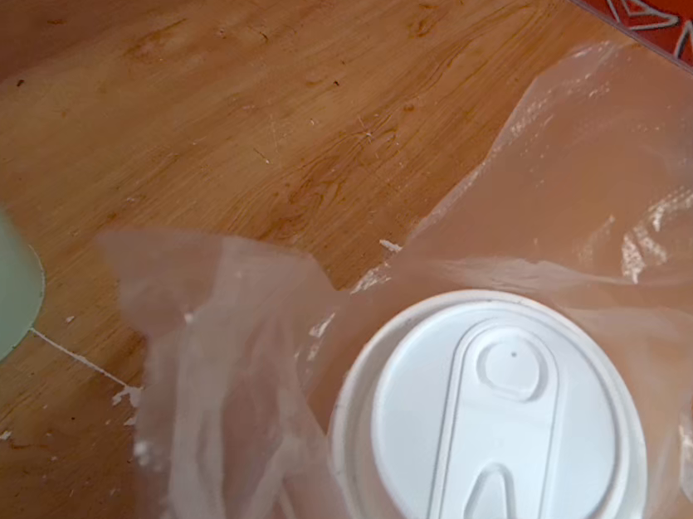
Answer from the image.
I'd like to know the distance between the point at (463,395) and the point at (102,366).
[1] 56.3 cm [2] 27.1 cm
2
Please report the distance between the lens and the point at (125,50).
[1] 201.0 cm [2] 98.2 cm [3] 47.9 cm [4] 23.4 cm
3
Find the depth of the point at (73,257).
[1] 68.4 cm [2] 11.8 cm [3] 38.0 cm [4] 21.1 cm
3
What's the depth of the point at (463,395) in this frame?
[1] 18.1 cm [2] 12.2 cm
2
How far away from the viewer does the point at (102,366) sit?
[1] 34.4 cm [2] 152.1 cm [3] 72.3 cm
1
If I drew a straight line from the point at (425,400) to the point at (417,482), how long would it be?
1.8 cm
